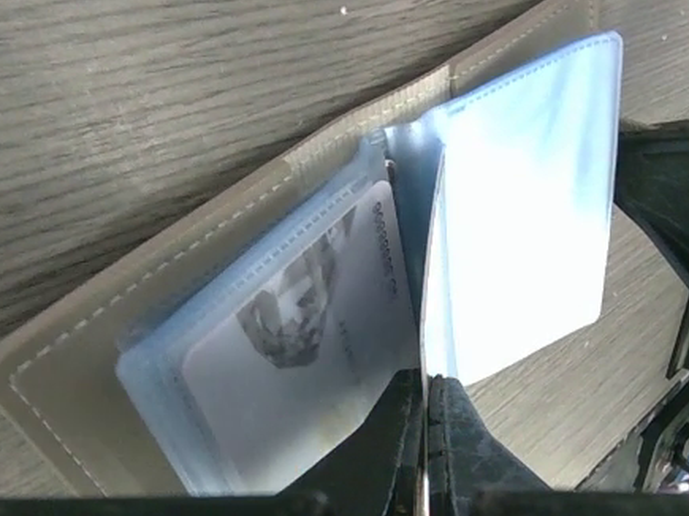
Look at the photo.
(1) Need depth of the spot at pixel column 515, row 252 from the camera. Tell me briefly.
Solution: 17.4 centimeters, roughly.
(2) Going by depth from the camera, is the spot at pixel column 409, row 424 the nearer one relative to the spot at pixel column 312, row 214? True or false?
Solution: true
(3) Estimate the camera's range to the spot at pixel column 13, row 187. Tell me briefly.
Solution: Roughly 10.1 centimeters.
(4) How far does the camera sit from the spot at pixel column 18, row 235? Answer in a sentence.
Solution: That's 10.4 centimeters.
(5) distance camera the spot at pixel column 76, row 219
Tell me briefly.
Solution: Depth: 10.9 centimeters.
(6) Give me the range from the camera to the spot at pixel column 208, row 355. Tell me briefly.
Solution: 11.5 centimeters.
